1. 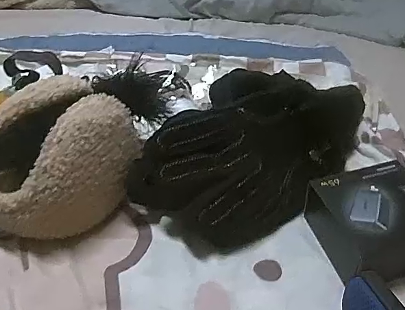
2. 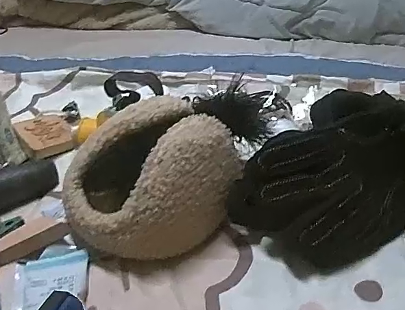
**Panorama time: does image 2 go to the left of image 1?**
yes

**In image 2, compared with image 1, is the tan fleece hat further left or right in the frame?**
right

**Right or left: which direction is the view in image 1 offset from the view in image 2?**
right

